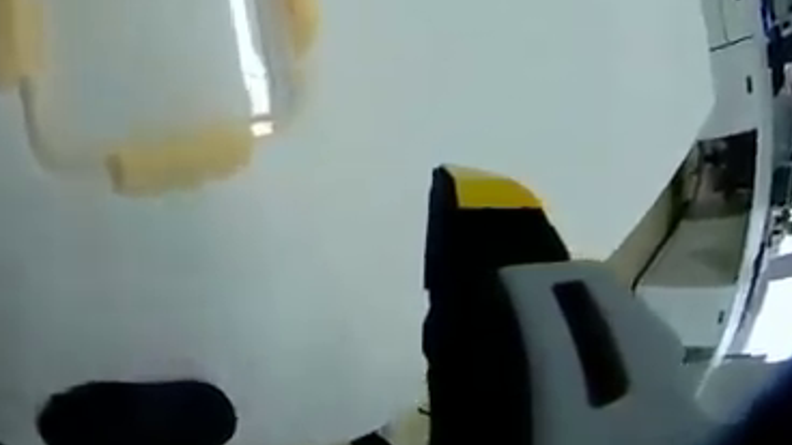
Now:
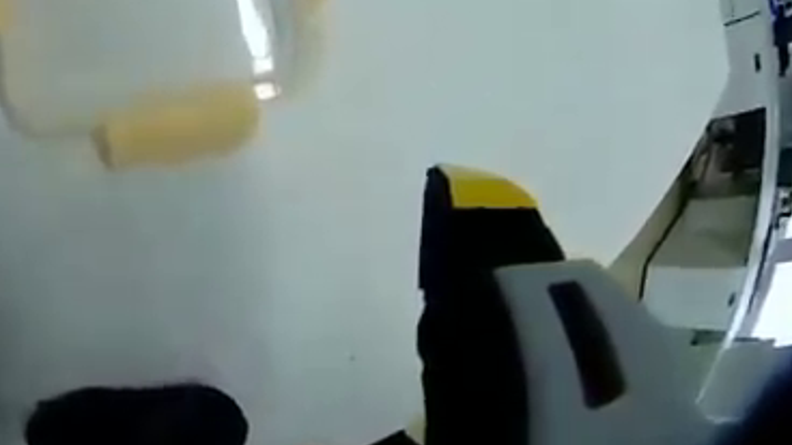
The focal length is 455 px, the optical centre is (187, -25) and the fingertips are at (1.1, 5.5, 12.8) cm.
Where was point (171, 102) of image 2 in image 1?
[176, 138]
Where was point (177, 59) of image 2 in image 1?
[182, 101]
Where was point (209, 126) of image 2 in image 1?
[209, 160]
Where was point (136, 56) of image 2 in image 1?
[147, 99]
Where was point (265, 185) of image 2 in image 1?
[259, 210]
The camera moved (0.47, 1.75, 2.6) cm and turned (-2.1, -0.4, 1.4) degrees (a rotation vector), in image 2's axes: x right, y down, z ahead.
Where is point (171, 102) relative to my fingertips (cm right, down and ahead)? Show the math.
In image 1: (176, 138)
Lens distortion: too large to triangulate
Depth ≈ 18.1 cm
Right of the camera ≈ -0.7 cm
Down from the camera ≈ 5.2 cm
From the fingertips = (right, down, depth) − fingertips = (-0.7, 5.2, 18.1) − (1.1, 5.5, 12.8) = (-1.8, -0.3, 5.3) cm
Between the fingers? no
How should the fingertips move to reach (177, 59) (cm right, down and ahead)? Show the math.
In image 1: (182, 101)
Lens distortion: too large to triangulate
Depth ≈ 18.7 cm
Right of the camera = (x − centre x) × depth ÷ focal length = (177 − 187) × 18.7 ÷ 455 = -0.4 cm
Down from the camera = (y − centre y) × depth ÷ focal length = (59 − (-25)) × 18.7 ÷ 455 = 3.5 cm
From the fingertips = (right, down, depth) − fingertips = (-0.4, 3.5, 18.7) − (1.1, 5.5, 12.8) = (-1.5, -2.0, 5.9) cm
Between the fingers? no
